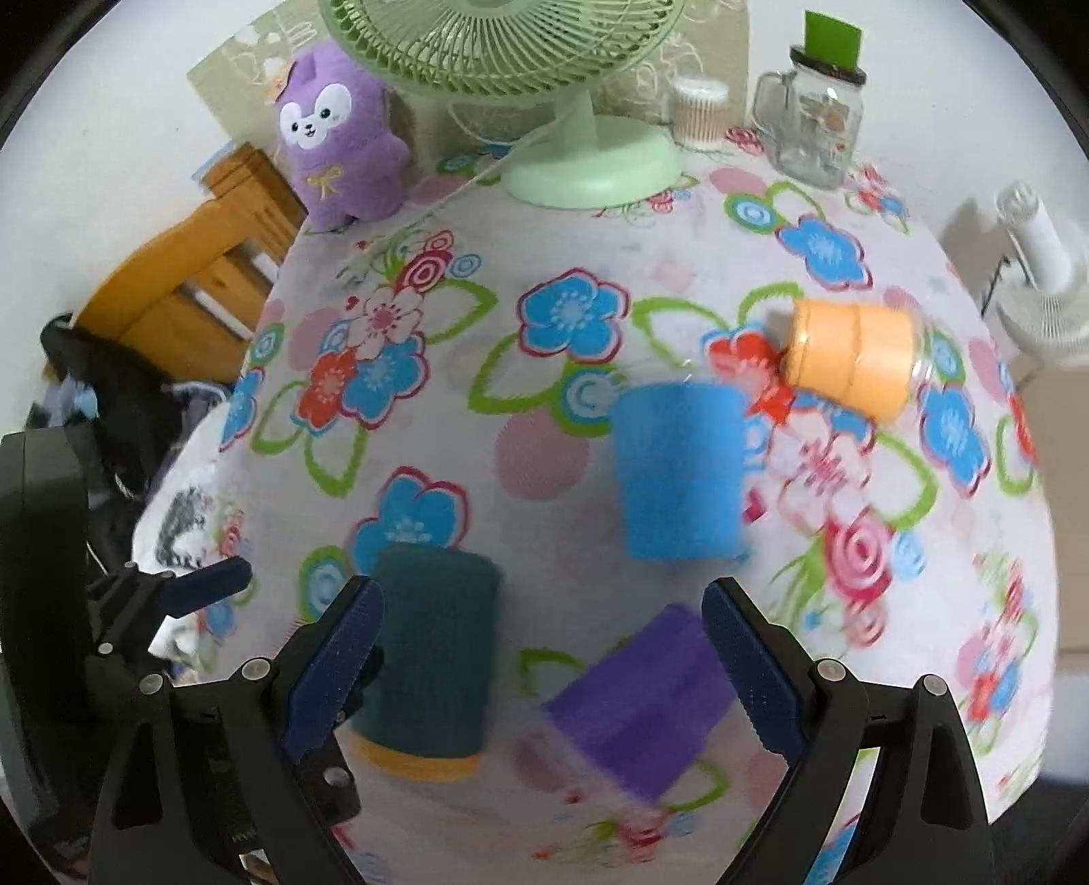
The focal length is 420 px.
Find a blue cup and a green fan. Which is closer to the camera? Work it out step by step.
Blue cup: at (678, 438), depth ≈ 16.0 cm
Green fan: at (618, 158), depth ≈ 29.5 cm
Comparison: 16.0 < 29.5
Answer: blue cup
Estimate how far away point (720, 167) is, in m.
0.301
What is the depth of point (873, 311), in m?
0.159
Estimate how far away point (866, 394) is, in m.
0.171
